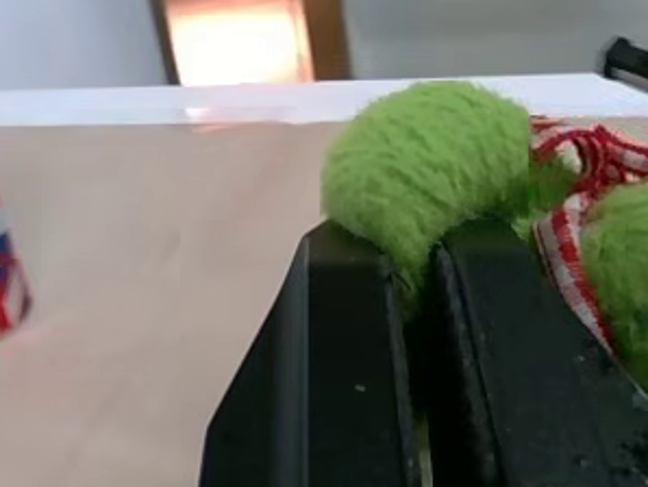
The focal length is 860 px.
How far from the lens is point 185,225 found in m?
0.532

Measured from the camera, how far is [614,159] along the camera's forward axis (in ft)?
0.329

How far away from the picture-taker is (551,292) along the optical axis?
71 millimetres

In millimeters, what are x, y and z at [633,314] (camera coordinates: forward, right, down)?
(85, 31, 7)

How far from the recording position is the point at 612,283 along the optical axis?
0.291ft

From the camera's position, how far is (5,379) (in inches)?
16.49

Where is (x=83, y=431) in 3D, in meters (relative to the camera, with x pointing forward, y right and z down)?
(0.381, -0.106, 0.082)

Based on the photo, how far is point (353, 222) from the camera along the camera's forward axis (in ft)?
0.276

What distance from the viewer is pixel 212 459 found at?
0.065 m

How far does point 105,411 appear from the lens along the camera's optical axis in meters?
0.391

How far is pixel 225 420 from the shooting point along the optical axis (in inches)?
2.66
